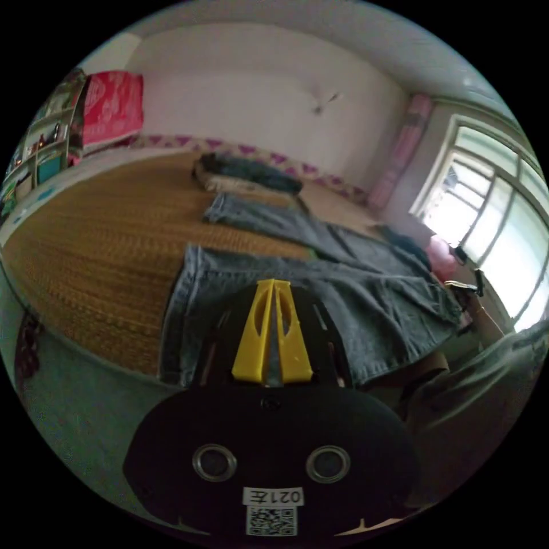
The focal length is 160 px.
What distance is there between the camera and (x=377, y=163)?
1910 mm

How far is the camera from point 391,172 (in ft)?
5.63

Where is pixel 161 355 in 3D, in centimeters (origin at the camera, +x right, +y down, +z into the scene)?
(-14.1, 9.3, 15.2)

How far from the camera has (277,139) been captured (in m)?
1.68

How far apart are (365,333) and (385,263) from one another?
47.4 centimetres

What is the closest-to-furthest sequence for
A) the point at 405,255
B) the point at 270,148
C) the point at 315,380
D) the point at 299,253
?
the point at 315,380, the point at 299,253, the point at 405,255, the point at 270,148

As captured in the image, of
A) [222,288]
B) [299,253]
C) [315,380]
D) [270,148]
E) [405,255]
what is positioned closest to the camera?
[315,380]

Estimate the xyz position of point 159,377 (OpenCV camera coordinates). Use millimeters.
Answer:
(-138, 113, 136)

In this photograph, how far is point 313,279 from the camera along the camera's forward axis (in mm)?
338

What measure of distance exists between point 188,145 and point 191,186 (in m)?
1.97

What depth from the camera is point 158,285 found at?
0.698 feet

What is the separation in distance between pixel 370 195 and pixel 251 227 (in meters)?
2.57

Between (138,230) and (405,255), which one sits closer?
(138,230)

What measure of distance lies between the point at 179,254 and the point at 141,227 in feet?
0.49

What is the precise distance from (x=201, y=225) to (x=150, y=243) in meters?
0.13

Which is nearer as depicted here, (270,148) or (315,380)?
(315,380)

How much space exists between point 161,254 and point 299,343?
30.1 cm

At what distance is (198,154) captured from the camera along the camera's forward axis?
4.256 feet

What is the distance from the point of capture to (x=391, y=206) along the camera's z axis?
1908 millimetres

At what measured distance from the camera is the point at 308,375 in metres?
0.06

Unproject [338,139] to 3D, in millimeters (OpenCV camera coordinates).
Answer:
(860, -1987, 1688)

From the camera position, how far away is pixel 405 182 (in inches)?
63.94

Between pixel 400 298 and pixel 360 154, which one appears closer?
pixel 400 298
